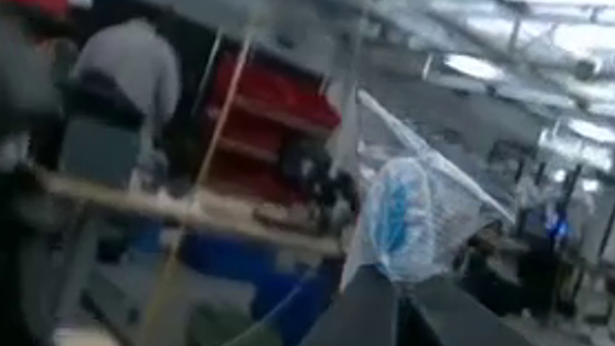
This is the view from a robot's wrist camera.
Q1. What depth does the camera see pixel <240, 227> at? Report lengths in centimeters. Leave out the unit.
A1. 245.0

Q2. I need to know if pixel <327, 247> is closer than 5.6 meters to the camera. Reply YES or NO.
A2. YES.

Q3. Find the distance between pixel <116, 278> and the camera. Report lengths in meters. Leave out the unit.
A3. 3.607

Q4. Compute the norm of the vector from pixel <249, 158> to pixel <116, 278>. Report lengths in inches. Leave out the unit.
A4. 51.9

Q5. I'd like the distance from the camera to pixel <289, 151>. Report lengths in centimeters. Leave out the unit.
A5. 477.7

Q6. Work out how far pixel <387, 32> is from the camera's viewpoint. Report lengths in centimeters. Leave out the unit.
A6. 565.5

